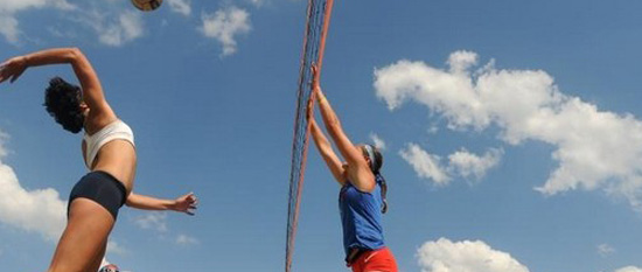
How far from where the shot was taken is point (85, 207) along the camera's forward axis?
4.10 meters

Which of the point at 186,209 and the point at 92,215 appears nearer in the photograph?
the point at 92,215

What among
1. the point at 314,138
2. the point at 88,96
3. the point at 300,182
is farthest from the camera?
the point at 300,182

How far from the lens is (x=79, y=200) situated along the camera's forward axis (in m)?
4.13

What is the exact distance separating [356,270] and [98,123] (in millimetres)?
2440

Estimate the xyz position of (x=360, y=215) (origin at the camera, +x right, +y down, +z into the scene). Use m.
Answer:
(0.34, 0.69, 5.77)

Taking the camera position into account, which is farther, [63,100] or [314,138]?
[314,138]

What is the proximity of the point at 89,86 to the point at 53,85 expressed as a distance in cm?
38

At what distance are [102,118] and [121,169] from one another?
479mm

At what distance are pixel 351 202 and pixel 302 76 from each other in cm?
255

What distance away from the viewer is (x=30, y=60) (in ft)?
15.2

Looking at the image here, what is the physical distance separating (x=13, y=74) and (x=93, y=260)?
4.87 feet

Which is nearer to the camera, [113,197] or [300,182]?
[113,197]

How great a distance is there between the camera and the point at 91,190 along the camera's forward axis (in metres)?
4.19

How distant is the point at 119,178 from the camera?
4462mm

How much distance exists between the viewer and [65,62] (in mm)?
4605

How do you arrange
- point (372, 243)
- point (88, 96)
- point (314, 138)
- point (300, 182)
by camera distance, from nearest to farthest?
point (88, 96)
point (372, 243)
point (314, 138)
point (300, 182)

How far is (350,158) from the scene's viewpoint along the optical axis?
19.1 feet

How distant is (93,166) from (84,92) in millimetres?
528

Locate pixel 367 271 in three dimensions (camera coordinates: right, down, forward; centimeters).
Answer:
(38, 112, 546)

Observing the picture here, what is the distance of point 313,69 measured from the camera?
23.0 feet

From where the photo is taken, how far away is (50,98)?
4825 millimetres

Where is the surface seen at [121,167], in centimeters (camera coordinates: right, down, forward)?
(-137, 22, 453)
